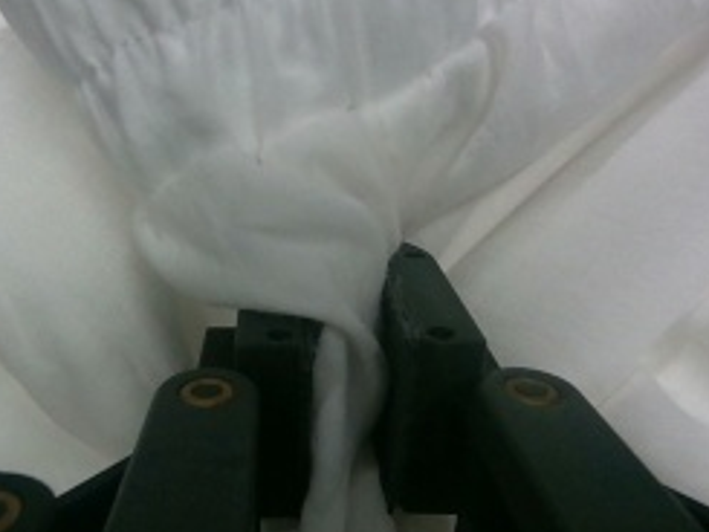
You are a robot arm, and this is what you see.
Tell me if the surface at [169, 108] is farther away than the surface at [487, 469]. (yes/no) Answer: yes
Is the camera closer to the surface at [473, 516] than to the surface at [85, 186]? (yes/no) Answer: yes
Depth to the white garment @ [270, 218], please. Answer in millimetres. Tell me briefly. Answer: Roughly 91 mm.
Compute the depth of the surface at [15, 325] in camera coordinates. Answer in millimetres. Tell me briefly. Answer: Maybe 97 mm.
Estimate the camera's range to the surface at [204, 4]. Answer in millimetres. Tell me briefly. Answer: Around 93 mm.
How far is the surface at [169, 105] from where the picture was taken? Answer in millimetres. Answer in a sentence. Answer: That's 94 mm.
